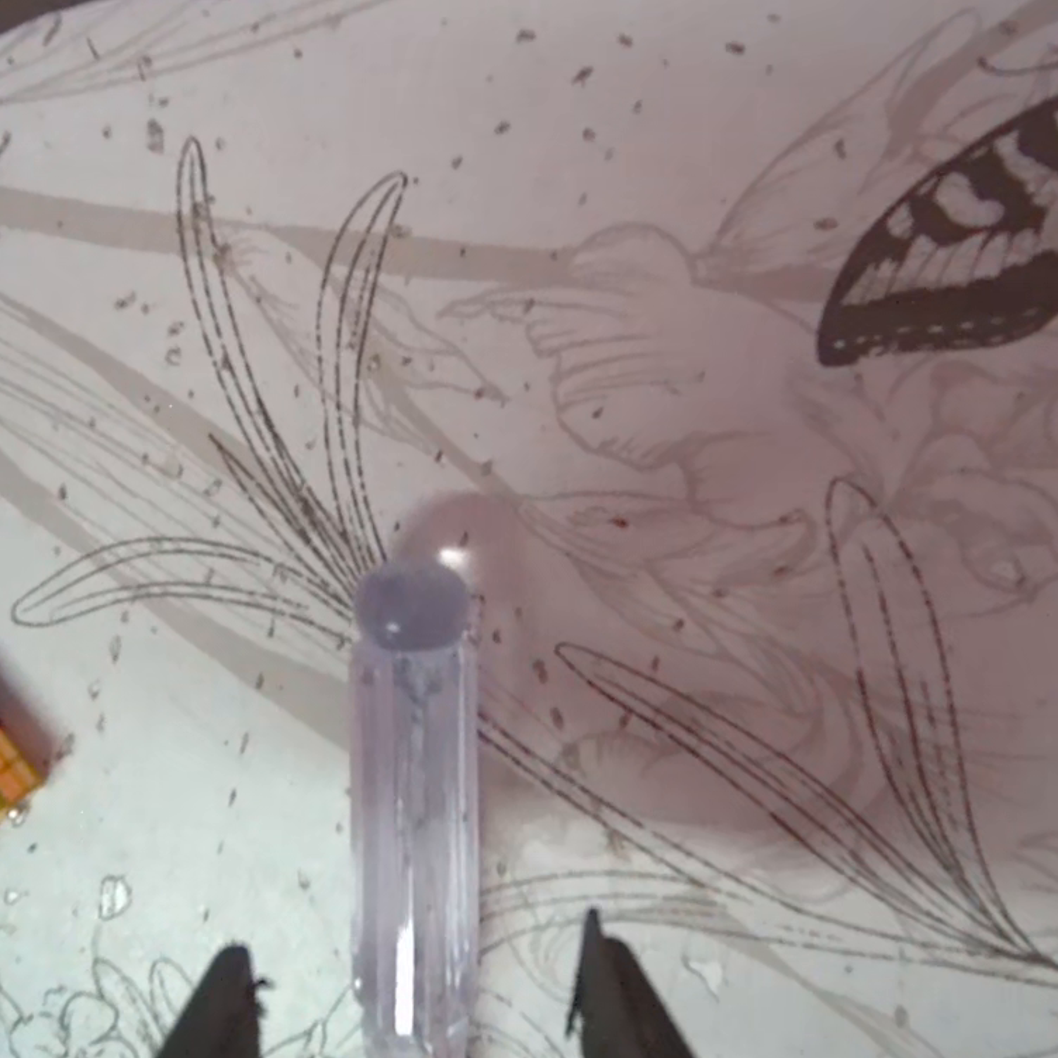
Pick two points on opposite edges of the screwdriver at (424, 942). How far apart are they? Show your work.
Physical span ≈ 1.8 cm
Endpoints: (355, 942), (477, 942)
Span in pixels = 477 - 355 = 122 px
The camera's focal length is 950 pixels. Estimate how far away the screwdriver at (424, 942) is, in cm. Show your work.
Distance from the camera = focal length · physical span / span in pixels = 950 · 1.8 / 122 = 14.0 cm
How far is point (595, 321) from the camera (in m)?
0.129
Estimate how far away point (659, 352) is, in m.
0.128
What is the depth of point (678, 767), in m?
0.130
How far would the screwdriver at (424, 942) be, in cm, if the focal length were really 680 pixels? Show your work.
Distance from the camera = focal length · physical span / span in pixels = 680 · 1.8 / 122 = 10.0 cm
